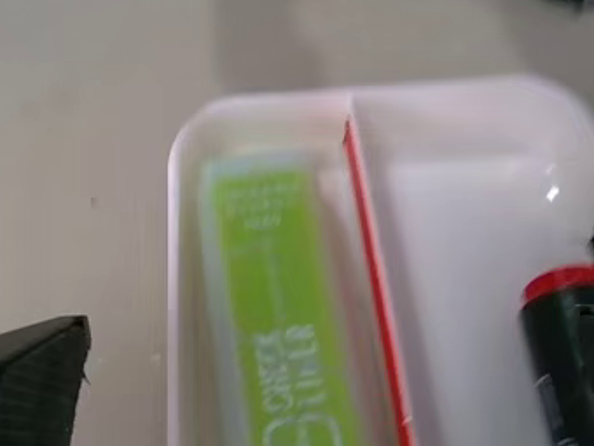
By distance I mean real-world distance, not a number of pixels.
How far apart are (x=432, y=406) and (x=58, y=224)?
0.095m

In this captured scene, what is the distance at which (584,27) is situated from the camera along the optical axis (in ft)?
0.644

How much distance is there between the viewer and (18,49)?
199 millimetres

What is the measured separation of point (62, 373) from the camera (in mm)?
88

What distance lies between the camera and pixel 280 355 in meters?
0.132

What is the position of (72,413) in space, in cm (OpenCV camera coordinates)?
(-3.1, 2.6, 9.1)

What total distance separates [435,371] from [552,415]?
0.084ft

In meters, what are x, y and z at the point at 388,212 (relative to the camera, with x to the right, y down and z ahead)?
(0.022, -0.002, 0.164)

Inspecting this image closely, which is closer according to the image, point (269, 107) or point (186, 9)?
point (269, 107)

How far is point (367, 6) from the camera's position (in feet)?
0.668

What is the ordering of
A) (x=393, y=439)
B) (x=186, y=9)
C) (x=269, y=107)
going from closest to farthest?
(x=393, y=439) < (x=269, y=107) < (x=186, y=9)

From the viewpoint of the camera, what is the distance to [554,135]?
0.544ft

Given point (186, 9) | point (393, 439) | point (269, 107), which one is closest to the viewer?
point (393, 439)

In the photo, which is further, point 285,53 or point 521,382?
point 285,53

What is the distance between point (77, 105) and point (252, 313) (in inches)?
3.34

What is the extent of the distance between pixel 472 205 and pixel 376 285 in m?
0.035

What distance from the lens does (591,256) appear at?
0.507 feet

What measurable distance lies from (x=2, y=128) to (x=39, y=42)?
34 mm

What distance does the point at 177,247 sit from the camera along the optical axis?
0.452ft

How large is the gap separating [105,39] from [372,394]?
0.423ft

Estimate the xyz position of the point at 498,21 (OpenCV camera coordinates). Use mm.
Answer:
(56, -56, 198)

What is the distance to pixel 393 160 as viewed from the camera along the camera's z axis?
170mm

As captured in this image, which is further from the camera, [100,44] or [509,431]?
[100,44]
